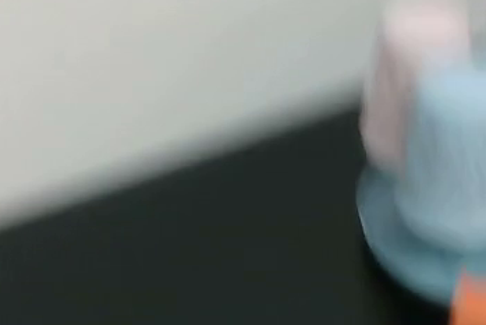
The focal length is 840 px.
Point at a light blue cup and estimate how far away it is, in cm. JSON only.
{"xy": [458, 201], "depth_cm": 51.8}
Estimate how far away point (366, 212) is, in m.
0.636
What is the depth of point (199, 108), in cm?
69.7
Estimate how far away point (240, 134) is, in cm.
73.3
